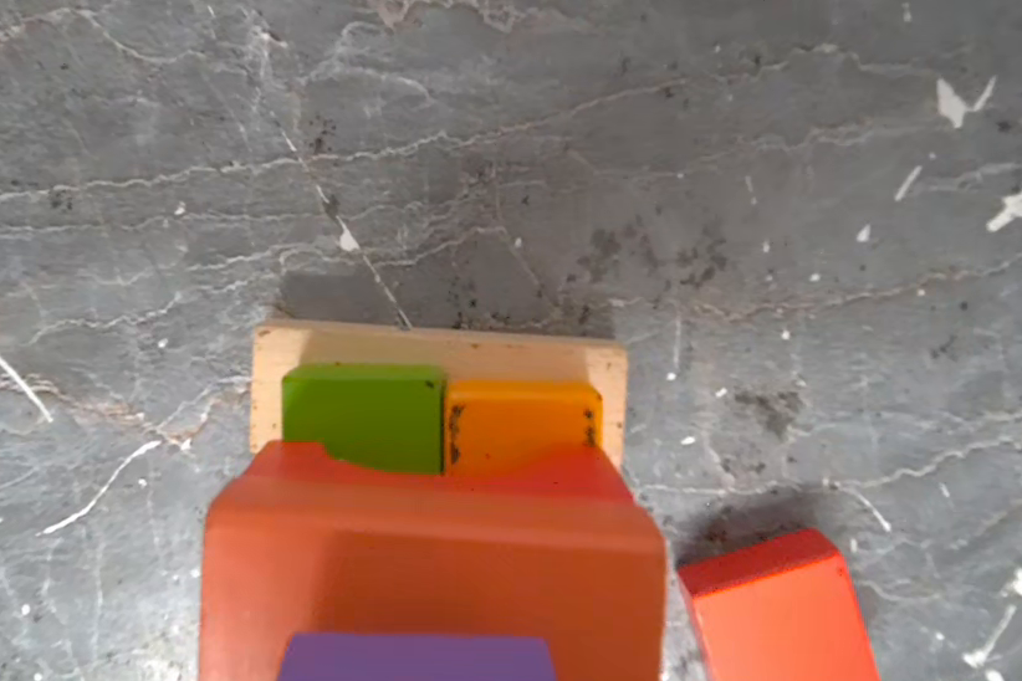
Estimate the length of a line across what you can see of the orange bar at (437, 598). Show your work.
Actual size: about 5.9 cm
Edge pixels: (202, 581), (664, 615)
Size in the image = sqrt((664 - 202)^2 + (615 - 581)^2) = 463 px
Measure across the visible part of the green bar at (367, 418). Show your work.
Actual size: about 2.9 cm
Edge pixels: (283, 417), (442, 419)
Size in the image = sqrt((442 - 283)^2 + (419 - 417)^2) = 159 px
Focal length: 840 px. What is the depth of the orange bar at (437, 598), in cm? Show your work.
Depth = focal length * actual size / size in the image = 840 * 5.9 / 463 = 10.7 cm
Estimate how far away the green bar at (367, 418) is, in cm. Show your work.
Depth = focal length * actual size / size in the image = 840 * 2.9 / 159 = 15.3 cm
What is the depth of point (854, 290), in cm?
17.4
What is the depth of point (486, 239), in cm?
17.8
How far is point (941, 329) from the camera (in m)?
0.173
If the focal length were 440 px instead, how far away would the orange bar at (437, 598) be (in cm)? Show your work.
Depth = focal length * actual size / size in the image = 440 * 5.9 / 463 = 5.6 cm
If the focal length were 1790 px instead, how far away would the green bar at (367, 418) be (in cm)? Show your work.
Depth = focal length * actual size / size in the image = 1790 * 2.9 / 159 = 32.6 cm
